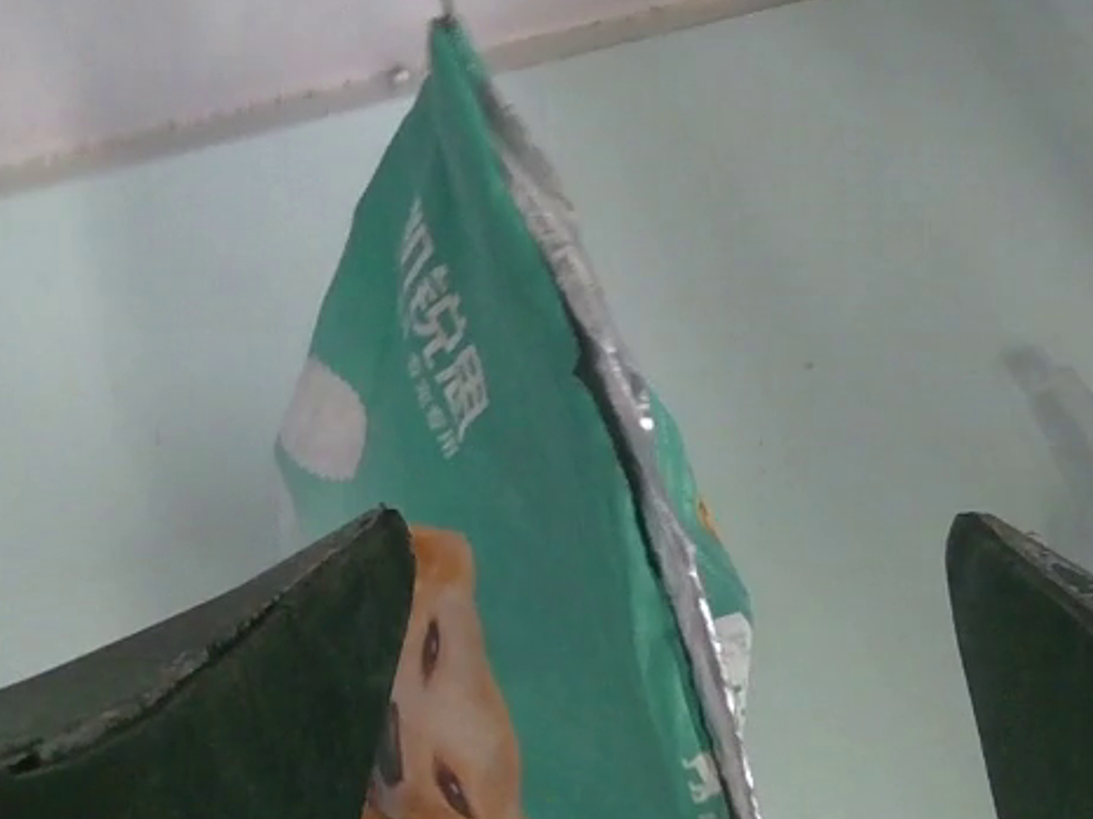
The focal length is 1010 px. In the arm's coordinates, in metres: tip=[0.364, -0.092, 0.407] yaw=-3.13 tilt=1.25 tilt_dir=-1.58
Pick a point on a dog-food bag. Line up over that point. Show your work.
Dog-food bag: pixel (470, 397)
Going straight down, the gripper lands at: (650, 597)
Error right in the image: about -0.042 m
Error up in the image: about 0.053 m
Image right, in the arm's axes = (cos(yaw), sin(yaw)) = (cos(-3.13), sin(-3.13)) = (-1.000, -0.012)
Image up, in the arm's axes = (-sin(yaw), cos(yaw)) = (0.012, -1.000)
Move = error right * image right + error up * image up = -0.042 * (-1.000, -0.012) + 0.053 * (0.012, -1.000) = (0.043, -0.052) m
New position = tip + move = (0.364, -0.092) + (0.043, -0.052) = (0.407, -0.144) m
Length of the move = sqrt(0.043^2 + (-0.052)^2) = 0.067 m
Lined up before the move (within 0.02 m)? 0.067 >= 0.02, so no
